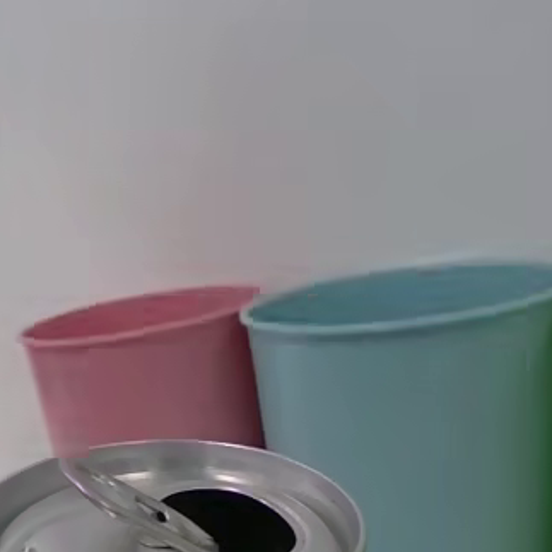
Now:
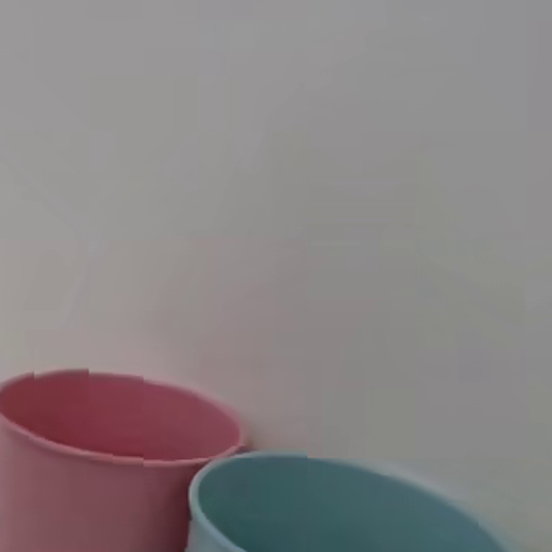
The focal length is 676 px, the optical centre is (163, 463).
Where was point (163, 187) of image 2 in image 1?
[103, 109]
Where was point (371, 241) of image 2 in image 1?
[315, 63]
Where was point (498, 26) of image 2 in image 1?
out of view
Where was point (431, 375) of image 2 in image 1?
[416, 158]
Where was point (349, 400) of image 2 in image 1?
[348, 220]
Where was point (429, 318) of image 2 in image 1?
[395, 106]
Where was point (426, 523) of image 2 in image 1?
[464, 293]
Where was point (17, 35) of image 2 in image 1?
out of view
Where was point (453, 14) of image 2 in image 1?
out of view
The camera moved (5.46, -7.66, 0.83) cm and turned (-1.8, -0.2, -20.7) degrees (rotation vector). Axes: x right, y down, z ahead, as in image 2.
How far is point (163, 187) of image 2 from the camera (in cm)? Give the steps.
Match in image 1: (103, 109)
Lens distortion: small
Without the rotation = (103, 109) rotated by (1.8, 0.2, 20.7) degrees = (239, 84)
Disparity in y = 84 - 187 = -103 px
Pixels from centre = 84 - 463 = -379 px
Depth = (focal length * move down - pixels from centre * move ahead) / disparity = (676 * (-7.66) - (-379) * 0.83) / (-103) = (-5178.16 - (-314.57)) / (-103) = -4863.59 / (-103) = 47.2 cm
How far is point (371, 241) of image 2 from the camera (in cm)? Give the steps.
Match in image 1: (315, 63)
Lens distortion: too large to triangulate
Depth by eye ≈ 38.0 cm
